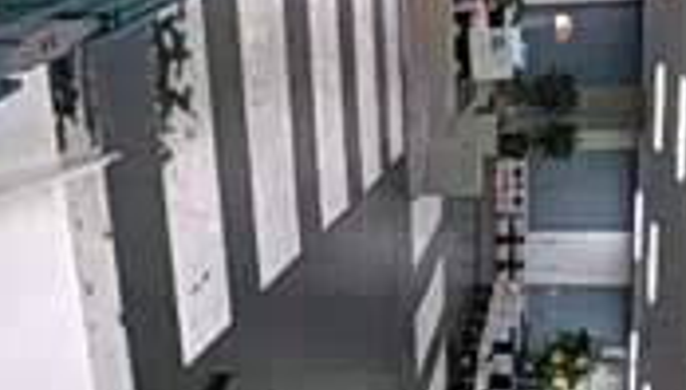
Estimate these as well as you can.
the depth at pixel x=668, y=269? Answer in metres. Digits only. 10.63
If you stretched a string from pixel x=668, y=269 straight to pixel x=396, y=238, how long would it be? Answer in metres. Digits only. 5.84
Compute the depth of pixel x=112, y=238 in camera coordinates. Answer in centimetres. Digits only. 214
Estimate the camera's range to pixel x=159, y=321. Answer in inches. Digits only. 94
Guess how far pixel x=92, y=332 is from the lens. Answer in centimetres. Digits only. 203
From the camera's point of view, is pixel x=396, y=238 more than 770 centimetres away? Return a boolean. False
